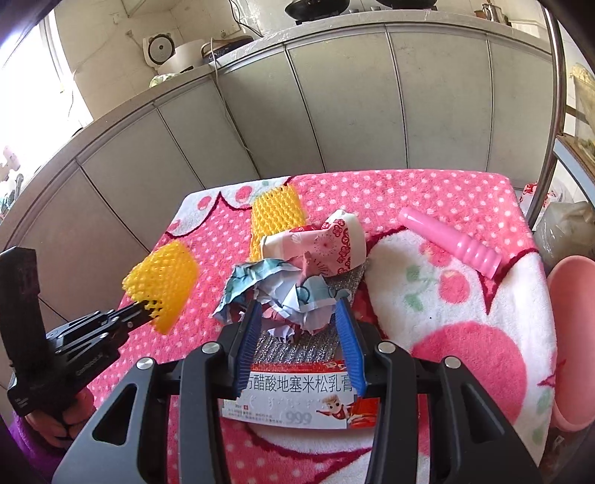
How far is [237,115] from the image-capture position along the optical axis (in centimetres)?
95.2

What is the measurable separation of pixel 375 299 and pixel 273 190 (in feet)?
0.480

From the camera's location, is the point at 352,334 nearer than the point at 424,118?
Yes

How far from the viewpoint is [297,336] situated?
0.546 feet

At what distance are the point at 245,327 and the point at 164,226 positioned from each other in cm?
77.6

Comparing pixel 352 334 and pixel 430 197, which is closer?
pixel 352 334

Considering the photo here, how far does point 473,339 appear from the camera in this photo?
12.3 centimetres

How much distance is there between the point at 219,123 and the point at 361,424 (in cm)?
111.7

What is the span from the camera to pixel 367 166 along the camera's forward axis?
0.980 m

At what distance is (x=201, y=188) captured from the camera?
2.845 ft

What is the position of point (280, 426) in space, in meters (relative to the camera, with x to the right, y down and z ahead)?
(-0.012, 0.117, 0.115)

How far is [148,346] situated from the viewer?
20.7cm

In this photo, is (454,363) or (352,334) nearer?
(454,363)

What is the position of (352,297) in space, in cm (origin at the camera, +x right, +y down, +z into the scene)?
(4.3, 4.1, 17.7)

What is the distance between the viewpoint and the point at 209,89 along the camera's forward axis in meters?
0.804

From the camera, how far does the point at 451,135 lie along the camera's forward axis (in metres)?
0.700

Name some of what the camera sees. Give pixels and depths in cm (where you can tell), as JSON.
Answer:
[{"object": "crumpled paper wad", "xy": [283, 287], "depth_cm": 14.4}, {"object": "pink bin", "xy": [573, 335]}, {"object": "pink plastic tube", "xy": [454, 242], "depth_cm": 16.5}, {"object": "crumpled pink wrapper", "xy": [335, 242], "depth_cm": 16.8}]

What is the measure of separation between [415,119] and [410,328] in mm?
883
